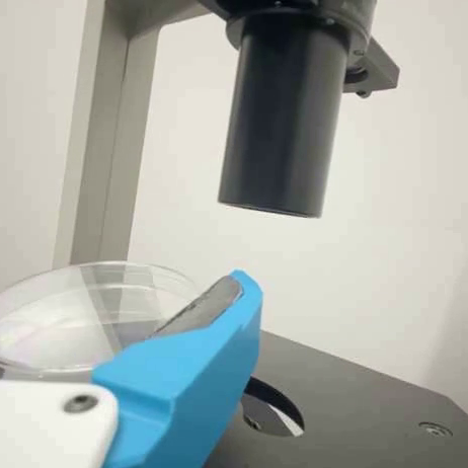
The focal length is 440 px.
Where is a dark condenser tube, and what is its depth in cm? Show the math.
Location: (293, 55)
Endpoints: (232, 105), (336, 120)
Apparent span = √((336 - 232)² + (120 - 105)²) = 105 px
Physical span ≈ 4.1 cm
Distance from the camera = focal length × physical span / apparent span = 440 × 4.1 / 105 = 17.2 cm
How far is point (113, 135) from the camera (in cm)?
28.7
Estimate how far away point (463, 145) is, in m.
0.34
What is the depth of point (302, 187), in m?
0.17
